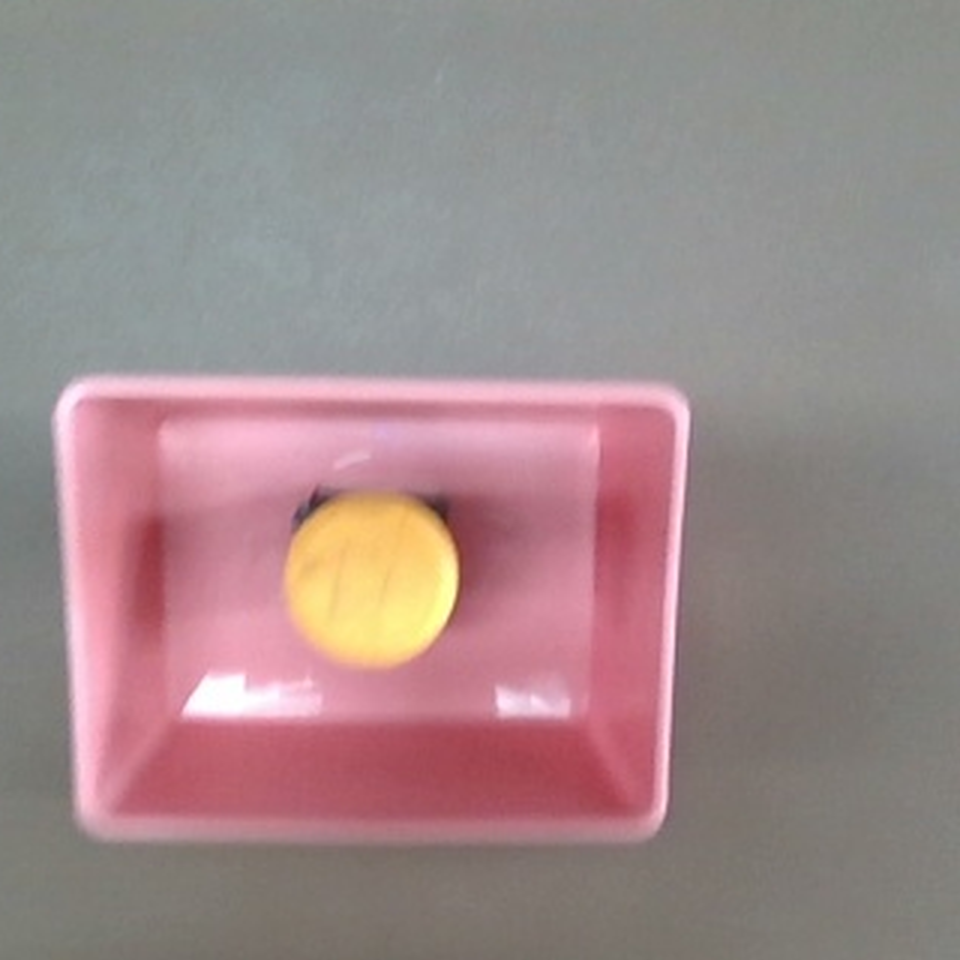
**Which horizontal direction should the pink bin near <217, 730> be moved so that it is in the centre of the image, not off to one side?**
right

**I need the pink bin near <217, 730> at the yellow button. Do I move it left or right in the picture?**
right

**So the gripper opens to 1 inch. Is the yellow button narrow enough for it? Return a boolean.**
false

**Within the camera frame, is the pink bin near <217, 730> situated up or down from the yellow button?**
down

